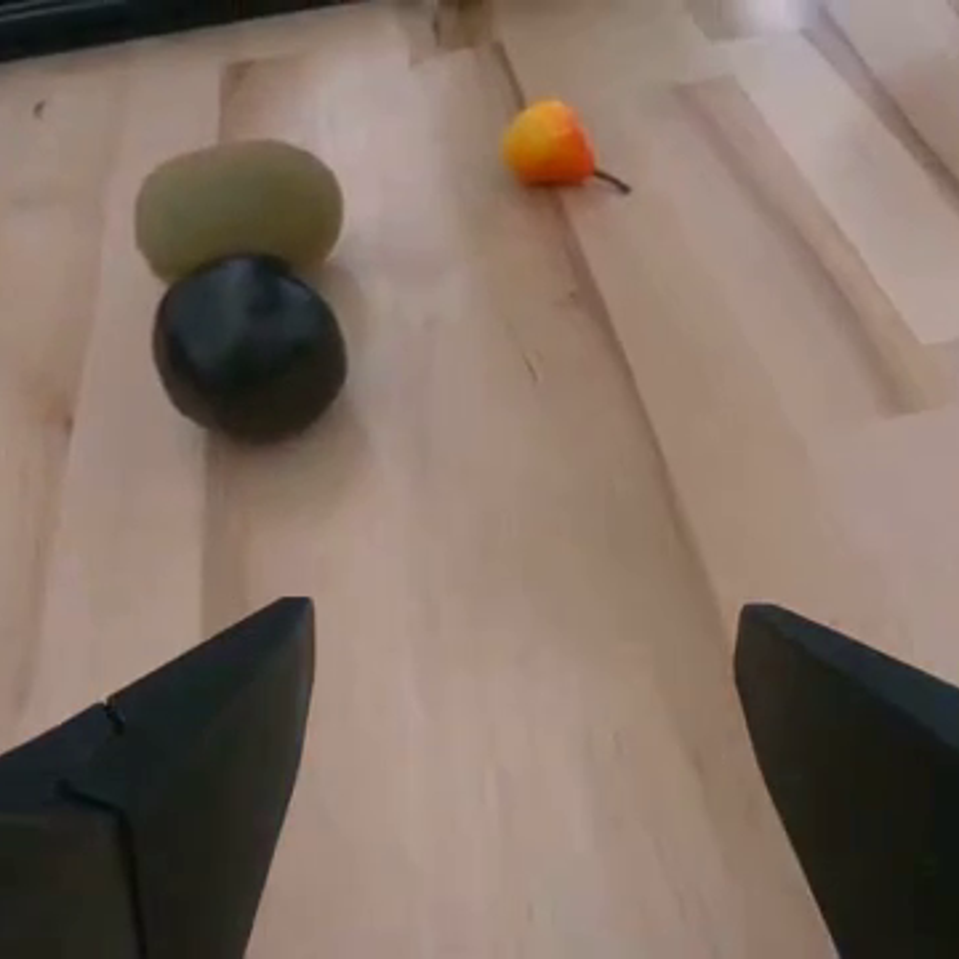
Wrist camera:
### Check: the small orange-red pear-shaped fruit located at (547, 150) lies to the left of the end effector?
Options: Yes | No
No

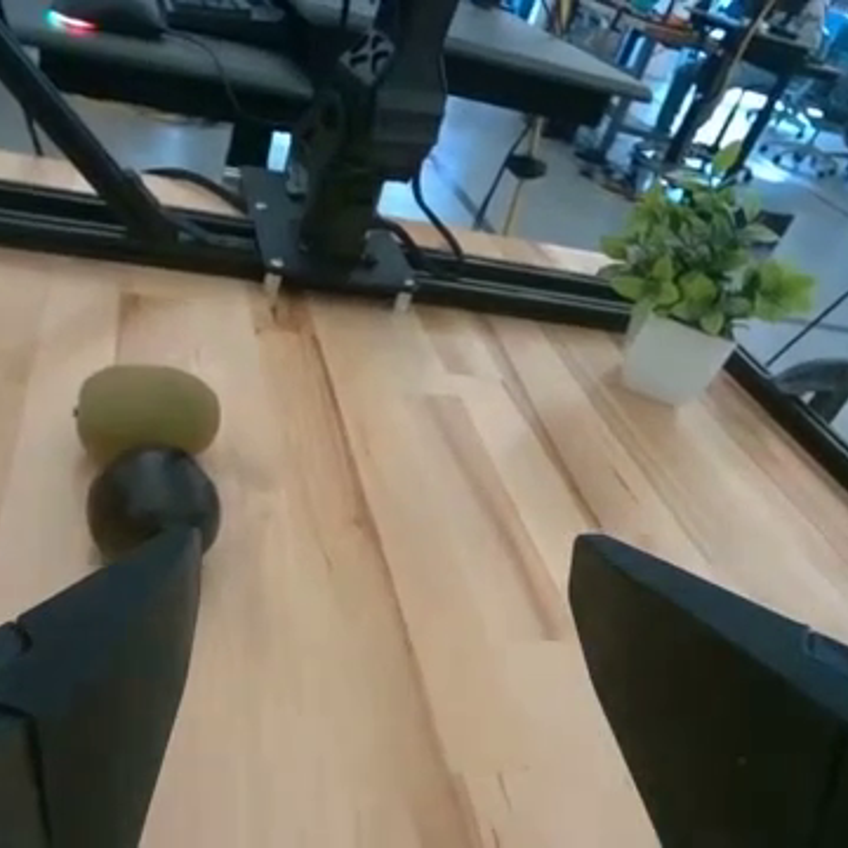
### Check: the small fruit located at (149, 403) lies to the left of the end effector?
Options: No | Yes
Yes

